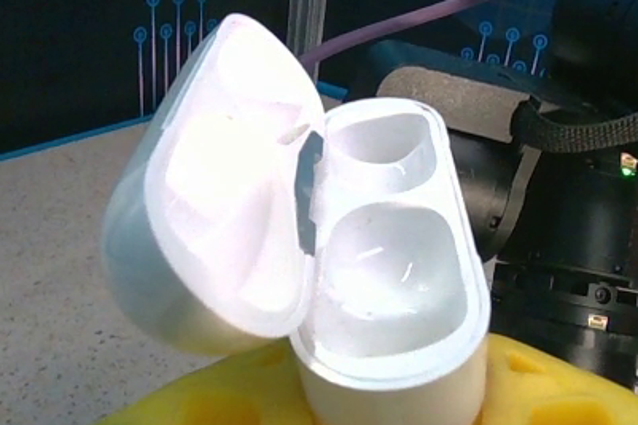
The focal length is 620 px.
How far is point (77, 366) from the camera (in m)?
0.341
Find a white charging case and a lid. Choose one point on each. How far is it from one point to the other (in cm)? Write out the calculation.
White charging case: at (244, 242), depth ≈ 6.1 cm
Lid: at (241, 118), depth ≈ 7.6 cm
Gap in the image plane ≈ 1.3 cm
Depth gap = 7.6 - 6.1 = 1.5 cm
Straight-line distance = √(gap in the image plane² + depth gap²) = √(1.3² + 1.5²) = 2.0 cm
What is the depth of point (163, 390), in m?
0.069
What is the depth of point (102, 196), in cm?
51.9
